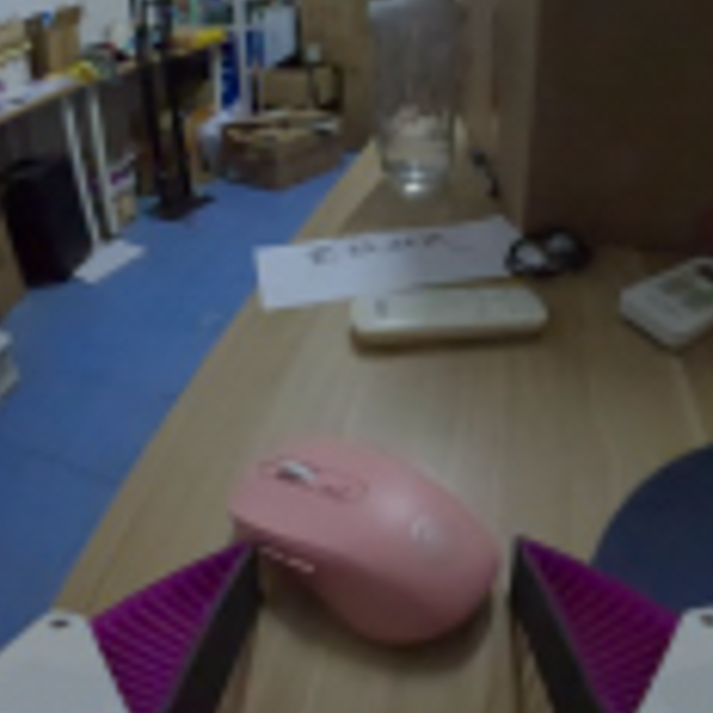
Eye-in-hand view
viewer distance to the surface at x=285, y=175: 249 cm
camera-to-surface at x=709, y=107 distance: 32 cm
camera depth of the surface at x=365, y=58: 272 cm
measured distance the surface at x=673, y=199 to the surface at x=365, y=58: 282 cm
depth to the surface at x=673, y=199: 38 cm
